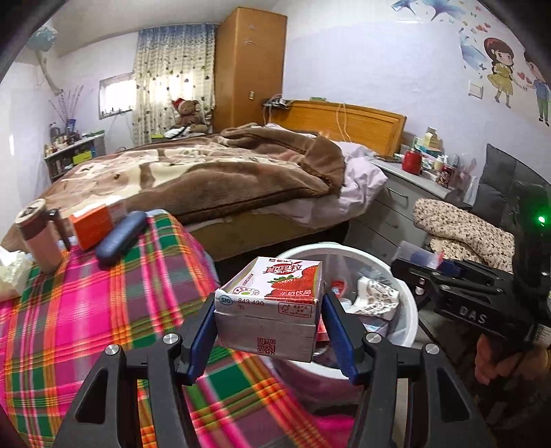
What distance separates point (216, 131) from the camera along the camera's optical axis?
90.41 inches

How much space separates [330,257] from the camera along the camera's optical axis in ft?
1.217

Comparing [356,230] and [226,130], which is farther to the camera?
[226,130]

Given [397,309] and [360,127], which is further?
[360,127]

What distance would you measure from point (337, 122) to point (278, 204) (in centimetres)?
98.8

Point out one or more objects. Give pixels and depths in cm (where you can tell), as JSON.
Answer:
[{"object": "white trash bin", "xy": [406, 330], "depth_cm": 23.2}, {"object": "strawberry drink carton", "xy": [270, 307], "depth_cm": 9.2}, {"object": "plaid tablecloth", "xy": [86, 309]}]

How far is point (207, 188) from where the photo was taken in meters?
0.645

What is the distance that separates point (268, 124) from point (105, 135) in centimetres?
201.1

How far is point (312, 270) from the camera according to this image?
12.5 centimetres

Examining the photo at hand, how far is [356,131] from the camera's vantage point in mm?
1154

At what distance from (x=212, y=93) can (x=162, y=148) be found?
1.254m

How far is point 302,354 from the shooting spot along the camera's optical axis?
9.6 centimetres

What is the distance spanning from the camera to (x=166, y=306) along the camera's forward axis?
0.242 meters

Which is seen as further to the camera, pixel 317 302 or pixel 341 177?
pixel 341 177

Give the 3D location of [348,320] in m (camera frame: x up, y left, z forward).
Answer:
(-0.036, -0.035, 0.088)

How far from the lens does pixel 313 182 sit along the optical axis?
0.743 metres

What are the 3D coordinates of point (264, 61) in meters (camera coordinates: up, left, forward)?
(1.804, 0.088, 1.554)

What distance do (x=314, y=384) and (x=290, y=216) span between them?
2.015 feet
